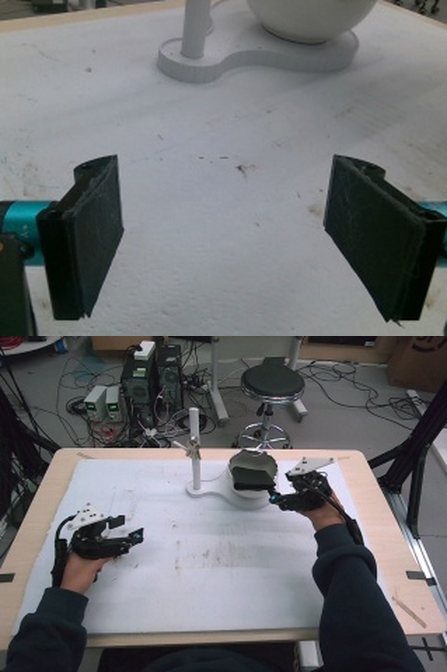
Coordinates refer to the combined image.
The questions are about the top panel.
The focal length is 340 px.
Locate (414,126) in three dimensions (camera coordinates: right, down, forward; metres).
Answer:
(0.162, -0.035, 0.305)

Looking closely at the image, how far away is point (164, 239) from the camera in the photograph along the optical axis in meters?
0.166

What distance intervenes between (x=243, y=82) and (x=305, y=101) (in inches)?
2.18

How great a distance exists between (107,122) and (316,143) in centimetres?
15.0

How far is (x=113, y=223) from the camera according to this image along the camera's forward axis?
0.324 ft

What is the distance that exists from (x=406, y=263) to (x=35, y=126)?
212 millimetres

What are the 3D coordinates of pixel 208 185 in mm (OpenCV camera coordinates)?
(-10, 11, 200)

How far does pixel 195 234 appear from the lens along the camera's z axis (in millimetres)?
173

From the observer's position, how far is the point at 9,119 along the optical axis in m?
0.207

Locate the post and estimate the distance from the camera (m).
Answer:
(200,19), 0.273 m

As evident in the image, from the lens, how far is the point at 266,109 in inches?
10.95

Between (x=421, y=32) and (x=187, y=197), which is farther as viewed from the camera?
(x=421, y=32)

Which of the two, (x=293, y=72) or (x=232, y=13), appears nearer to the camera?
(x=293, y=72)

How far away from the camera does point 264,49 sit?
0.331 meters

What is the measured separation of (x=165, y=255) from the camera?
0.160 m

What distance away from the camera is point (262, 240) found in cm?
17.9

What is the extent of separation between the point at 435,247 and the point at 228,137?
0.175 meters

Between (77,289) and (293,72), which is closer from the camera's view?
(77,289)
